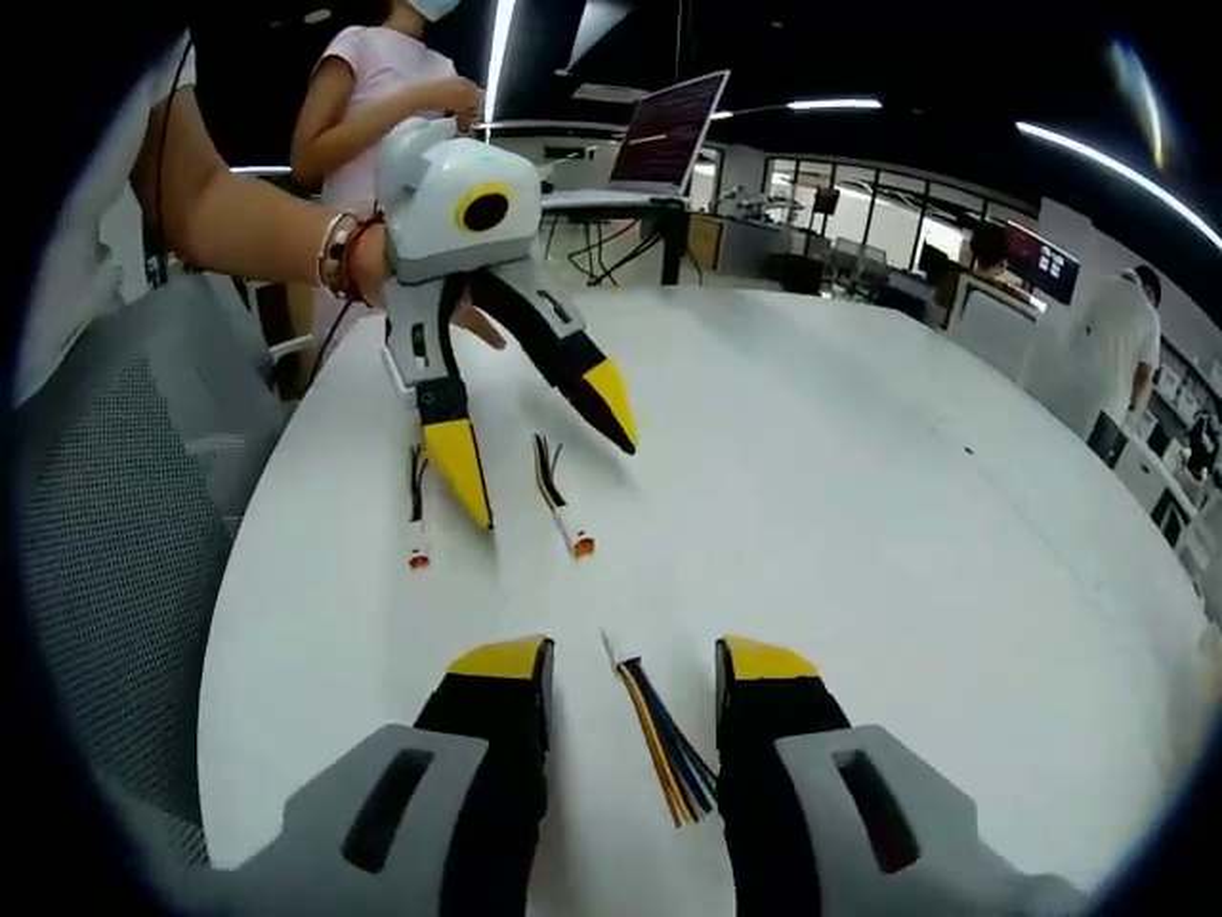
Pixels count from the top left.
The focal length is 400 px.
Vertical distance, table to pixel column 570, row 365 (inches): 2.4
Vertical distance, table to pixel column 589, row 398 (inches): 1.8
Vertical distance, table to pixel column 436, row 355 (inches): 3.0
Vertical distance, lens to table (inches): 5.8
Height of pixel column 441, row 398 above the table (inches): 2.5
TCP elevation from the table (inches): 1.0
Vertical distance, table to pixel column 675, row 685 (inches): 0.0
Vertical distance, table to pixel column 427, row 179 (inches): 6.3
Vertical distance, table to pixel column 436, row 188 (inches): 6.1
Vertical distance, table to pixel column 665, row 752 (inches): 0.0
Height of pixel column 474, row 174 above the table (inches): 6.3
